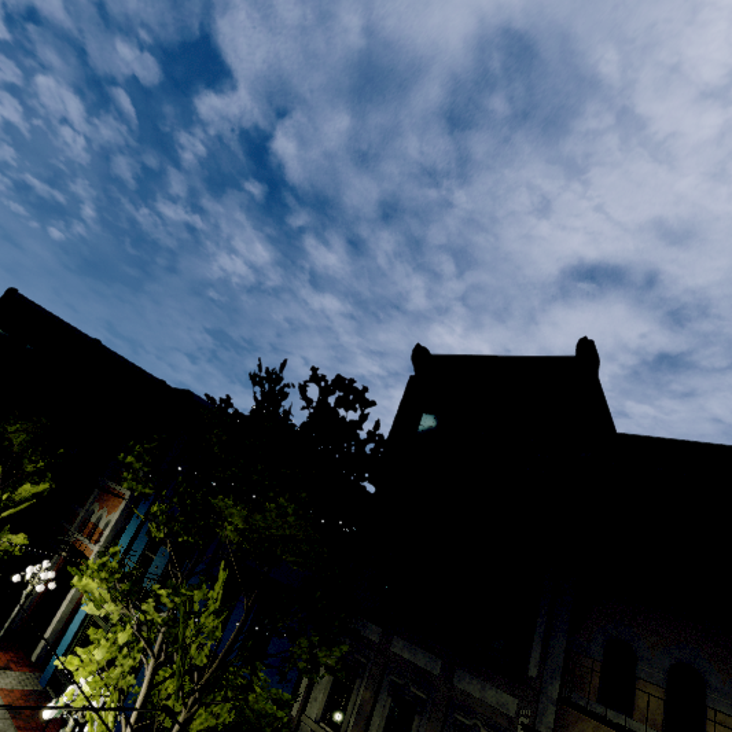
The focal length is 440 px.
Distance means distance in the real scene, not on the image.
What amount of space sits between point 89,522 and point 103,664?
1213cm

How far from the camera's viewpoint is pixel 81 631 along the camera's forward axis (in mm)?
15944

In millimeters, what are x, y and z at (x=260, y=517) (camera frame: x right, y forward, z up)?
(-2116, 8646, -2964)

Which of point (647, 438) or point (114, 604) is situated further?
point (647, 438)

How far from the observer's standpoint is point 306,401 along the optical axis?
9.67 m

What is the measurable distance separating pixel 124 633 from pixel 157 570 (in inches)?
320

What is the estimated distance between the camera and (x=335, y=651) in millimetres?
8965

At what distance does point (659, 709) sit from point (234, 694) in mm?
7333

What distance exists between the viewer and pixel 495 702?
8814 millimetres

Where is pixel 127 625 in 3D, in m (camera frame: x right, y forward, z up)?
(-4.73, 8.57, -5.10)

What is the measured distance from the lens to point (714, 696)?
7.50 m

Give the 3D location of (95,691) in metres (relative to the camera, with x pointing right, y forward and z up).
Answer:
(-5.50, 8.79, -6.56)

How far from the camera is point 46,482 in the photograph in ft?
60.2

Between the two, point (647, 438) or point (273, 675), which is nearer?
point (647, 438)

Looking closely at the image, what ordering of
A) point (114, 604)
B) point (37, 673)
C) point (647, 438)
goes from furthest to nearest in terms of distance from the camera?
point (37, 673), point (647, 438), point (114, 604)

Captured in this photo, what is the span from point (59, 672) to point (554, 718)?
16645 millimetres

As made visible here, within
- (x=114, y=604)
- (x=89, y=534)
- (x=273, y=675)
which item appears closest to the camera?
(x=114, y=604)

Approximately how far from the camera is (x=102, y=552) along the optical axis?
331 inches

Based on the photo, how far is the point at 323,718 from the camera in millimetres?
10399

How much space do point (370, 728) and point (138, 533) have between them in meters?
12.1

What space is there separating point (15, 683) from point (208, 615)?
42.1 feet

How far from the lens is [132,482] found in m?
8.72
